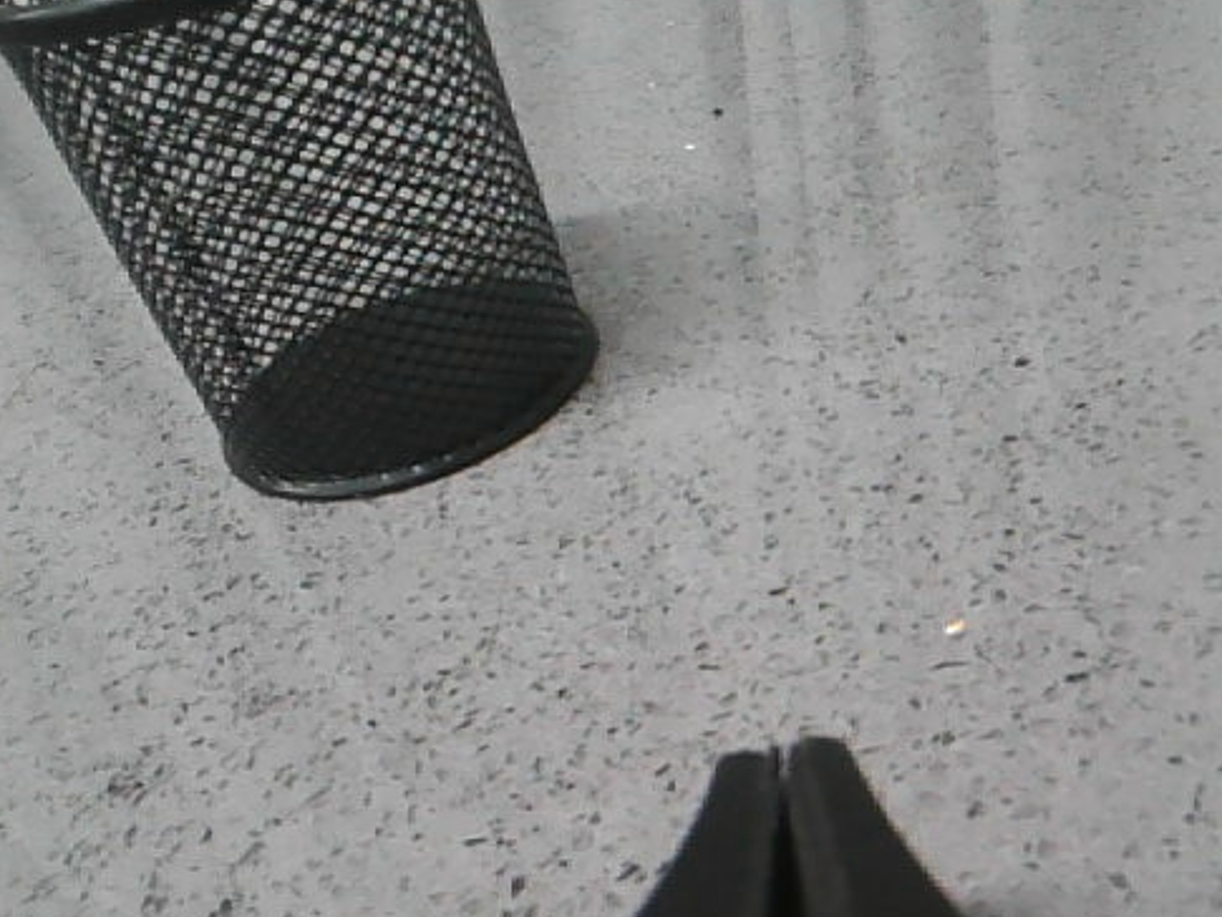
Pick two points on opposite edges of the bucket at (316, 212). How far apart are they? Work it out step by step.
True span ~ 7.5 cm
Edge pixels: (117, 252), (512, 114)
Apparent span = sqrt((512 - 117)**2 + (252 - 114)**2) = 418 px
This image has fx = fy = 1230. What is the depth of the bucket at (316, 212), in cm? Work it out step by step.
Depth = focal length * true span / apparent span = 1230 * 7.5 / 418 = 22.1 cm
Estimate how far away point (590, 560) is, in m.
0.214
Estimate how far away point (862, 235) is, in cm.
29.2
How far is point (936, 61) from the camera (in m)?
0.374
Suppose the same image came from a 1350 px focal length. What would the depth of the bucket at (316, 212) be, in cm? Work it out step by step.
Depth = focal length * true span / apparent span = 1350 * 7.5 / 418 = 24.2 cm
